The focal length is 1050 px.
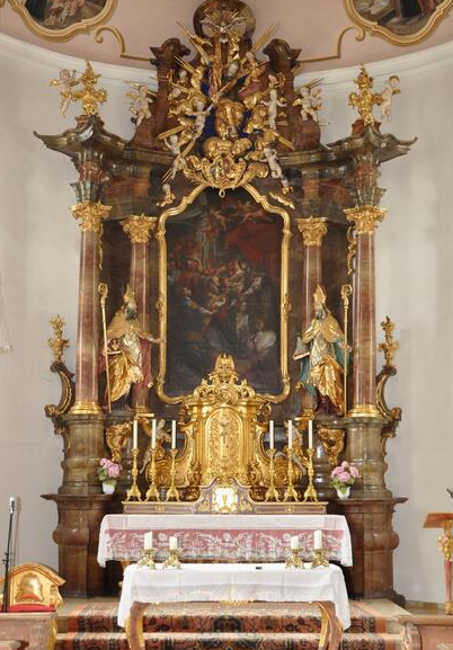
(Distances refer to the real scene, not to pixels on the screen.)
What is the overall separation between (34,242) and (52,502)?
3.33 metres

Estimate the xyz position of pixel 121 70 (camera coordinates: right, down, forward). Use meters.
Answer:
(-1.44, -3.47, 14.35)

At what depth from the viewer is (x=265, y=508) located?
12.1 metres

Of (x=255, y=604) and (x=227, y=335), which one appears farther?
(x=227, y=335)

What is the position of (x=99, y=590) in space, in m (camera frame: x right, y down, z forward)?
(-1.50, 3.15, 12.37)

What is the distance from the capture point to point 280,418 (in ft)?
43.7

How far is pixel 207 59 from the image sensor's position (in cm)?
1400

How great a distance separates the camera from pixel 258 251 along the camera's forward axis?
13.8 meters

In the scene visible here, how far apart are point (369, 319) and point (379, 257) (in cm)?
129

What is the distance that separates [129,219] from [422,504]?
205 inches

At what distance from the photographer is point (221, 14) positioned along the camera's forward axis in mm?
13799

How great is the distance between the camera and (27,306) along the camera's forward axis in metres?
13.3

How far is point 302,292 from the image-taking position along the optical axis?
1362cm

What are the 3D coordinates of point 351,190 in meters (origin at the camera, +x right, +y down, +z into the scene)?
(1.63, -1.76, 13.73)

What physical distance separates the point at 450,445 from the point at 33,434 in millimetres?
5201

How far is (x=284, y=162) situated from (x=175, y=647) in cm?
661

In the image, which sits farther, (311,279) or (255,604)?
(311,279)

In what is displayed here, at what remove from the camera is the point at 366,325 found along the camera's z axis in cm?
1302

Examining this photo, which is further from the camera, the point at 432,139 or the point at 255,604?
the point at 432,139

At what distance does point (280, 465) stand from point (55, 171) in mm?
4877

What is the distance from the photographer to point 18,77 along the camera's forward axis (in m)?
13.7
